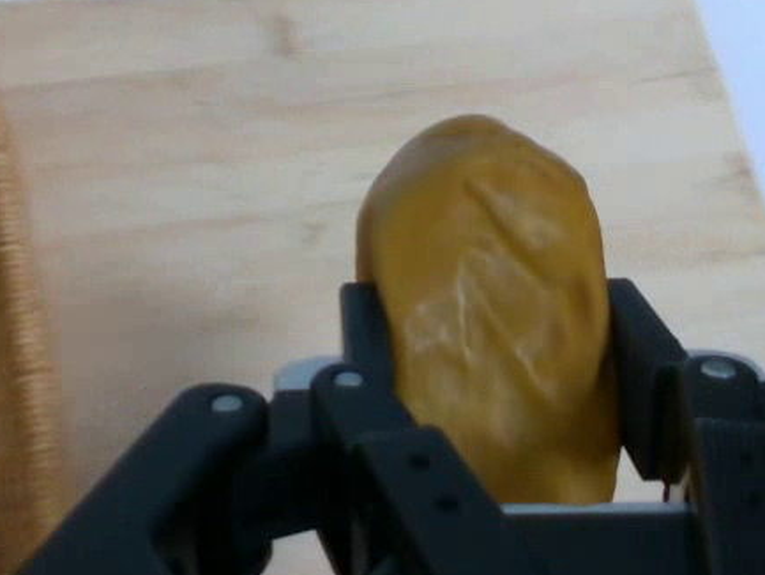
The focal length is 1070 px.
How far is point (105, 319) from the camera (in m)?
0.423
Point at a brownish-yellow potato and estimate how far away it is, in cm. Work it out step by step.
Pixel: (495, 308)
Edges: (387, 320), (609, 303)
Size in pixels = sqrt((609 - 387)^2 + (320 - 303)^2) = 223 px
Physical size ≈ 3.9 cm
Distance = focal length * physical size / size in pixels = 1070 * 3.9 / 223 = 18.7 cm
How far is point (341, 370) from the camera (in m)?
0.157
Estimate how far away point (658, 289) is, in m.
0.437
